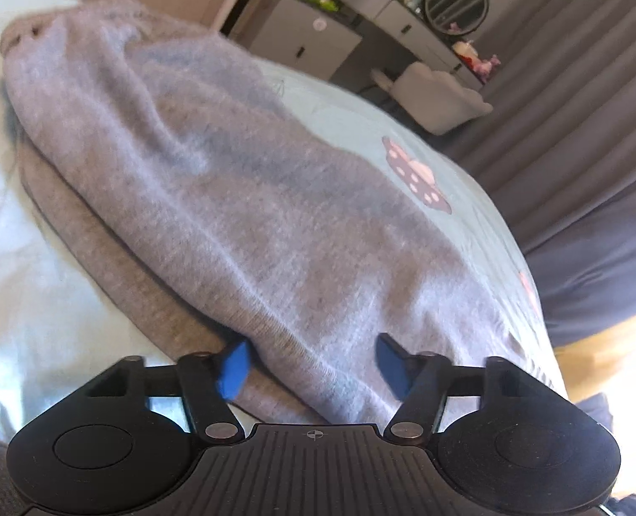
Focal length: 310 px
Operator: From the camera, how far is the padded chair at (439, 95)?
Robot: I'd estimate 129.4 cm.
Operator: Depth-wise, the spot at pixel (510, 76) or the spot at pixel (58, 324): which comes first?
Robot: Closer: the spot at pixel (58, 324)
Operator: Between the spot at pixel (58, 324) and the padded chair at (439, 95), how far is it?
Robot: Roughly 159.1 cm in a straight line.
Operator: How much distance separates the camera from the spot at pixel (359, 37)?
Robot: The camera is 120.3 cm from the spot at pixel (359, 37).
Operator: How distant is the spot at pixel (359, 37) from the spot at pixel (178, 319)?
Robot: Best guess: 151.2 cm.
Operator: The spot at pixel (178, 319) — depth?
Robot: 14.7 cm from the camera.
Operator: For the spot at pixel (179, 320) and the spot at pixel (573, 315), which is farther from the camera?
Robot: The spot at pixel (573, 315) is further away.
